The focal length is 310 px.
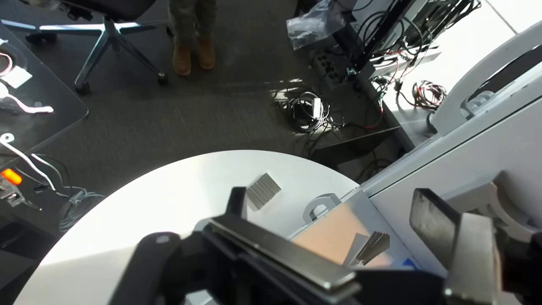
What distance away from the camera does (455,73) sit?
2181 millimetres

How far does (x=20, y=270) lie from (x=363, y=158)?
1685 millimetres

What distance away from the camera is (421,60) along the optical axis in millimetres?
2074

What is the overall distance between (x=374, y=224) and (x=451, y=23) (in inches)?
86.68

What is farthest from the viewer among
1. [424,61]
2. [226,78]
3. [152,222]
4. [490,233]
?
[424,61]

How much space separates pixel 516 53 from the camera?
7.88 inches

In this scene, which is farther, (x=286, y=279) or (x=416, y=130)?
(x=416, y=130)

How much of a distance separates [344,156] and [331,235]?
4.355ft

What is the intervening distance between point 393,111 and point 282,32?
0.895 metres

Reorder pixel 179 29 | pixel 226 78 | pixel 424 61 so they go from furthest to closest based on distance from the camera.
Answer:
pixel 424 61, pixel 226 78, pixel 179 29

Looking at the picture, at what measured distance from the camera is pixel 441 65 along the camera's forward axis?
7.153 ft

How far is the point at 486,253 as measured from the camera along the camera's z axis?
0.092m

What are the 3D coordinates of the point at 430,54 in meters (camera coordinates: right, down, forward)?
(1.074, -0.679, 2.106)

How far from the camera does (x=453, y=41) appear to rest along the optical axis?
234.0cm

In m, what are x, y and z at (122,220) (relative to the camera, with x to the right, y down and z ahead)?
(-0.330, 0.146, 0.685)

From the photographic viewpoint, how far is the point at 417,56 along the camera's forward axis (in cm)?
201.1

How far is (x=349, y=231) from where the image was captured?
1.026 feet

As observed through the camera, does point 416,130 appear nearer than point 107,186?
No

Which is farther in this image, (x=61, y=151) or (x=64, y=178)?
(x=61, y=151)

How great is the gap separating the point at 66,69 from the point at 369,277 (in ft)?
6.121

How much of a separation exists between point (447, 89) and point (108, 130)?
6.768 feet

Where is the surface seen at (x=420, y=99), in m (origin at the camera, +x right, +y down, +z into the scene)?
(0.942, -0.349, 1.974)

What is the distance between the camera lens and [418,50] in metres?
2.002
